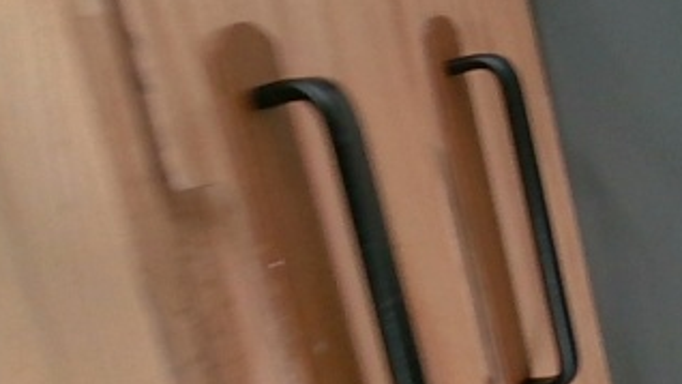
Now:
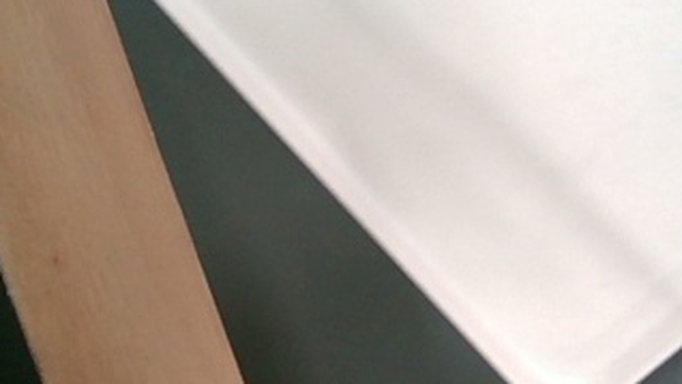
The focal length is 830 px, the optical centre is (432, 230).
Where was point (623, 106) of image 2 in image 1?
out of view
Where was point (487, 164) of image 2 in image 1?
out of view
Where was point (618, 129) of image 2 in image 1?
out of view
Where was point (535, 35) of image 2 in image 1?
out of view
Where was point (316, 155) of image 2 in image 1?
out of view
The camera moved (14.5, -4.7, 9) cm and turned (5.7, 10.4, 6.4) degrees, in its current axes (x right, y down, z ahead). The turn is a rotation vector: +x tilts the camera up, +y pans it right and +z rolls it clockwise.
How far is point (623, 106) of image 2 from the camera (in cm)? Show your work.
In image 1: out of view, so can't triangulate
Depth ~ 32.8 cm
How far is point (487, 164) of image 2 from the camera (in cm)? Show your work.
In image 1: out of view, so can't triangulate
Depth ~ 34.8 cm
